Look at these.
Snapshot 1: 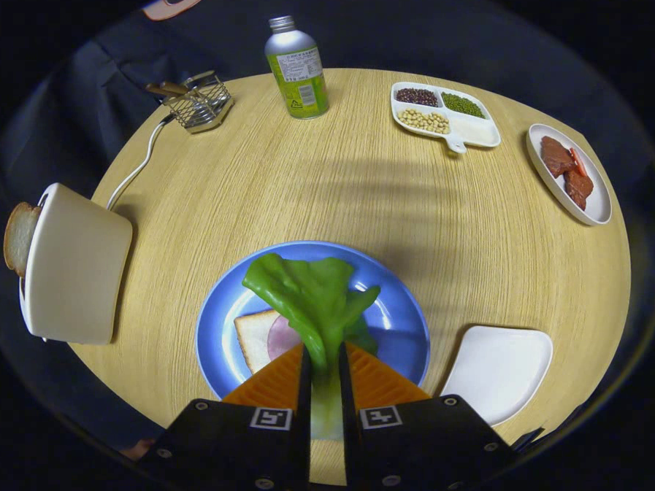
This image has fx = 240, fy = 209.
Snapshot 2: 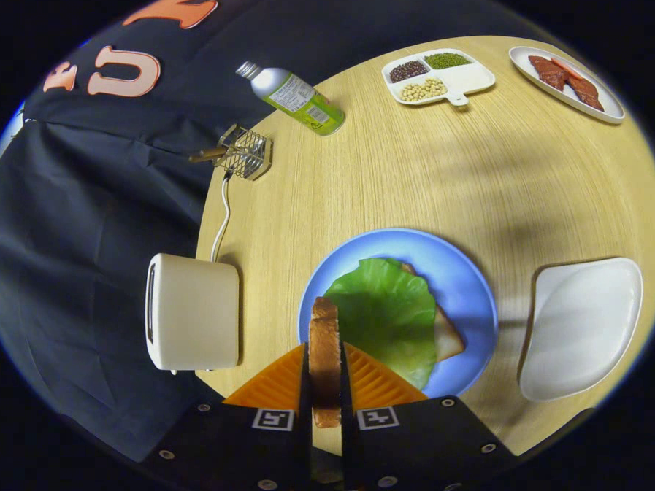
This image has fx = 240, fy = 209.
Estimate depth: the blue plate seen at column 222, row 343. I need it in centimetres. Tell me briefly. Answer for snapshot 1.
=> About 20.0cm from the camera.
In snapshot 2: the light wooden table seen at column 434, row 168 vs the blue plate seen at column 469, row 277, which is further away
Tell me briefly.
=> Looks like the light wooden table.
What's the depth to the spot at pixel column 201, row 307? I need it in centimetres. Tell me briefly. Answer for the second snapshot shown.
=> Maybe 34.2cm.
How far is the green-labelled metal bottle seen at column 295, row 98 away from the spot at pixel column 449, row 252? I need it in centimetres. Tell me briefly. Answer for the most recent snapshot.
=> approx 29.7cm
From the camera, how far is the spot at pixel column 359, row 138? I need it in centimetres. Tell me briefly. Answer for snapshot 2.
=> Close to 31.1cm.
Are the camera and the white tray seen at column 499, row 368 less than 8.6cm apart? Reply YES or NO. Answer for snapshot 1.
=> NO
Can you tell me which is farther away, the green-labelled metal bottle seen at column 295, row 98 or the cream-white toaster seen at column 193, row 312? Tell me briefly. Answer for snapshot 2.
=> The cream-white toaster is farther.
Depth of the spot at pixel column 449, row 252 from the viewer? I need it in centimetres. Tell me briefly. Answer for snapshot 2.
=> It's about 17.9cm away.
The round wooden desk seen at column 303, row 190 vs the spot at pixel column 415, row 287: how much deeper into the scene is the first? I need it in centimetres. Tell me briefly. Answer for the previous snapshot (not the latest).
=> Roughly 5.3cm.
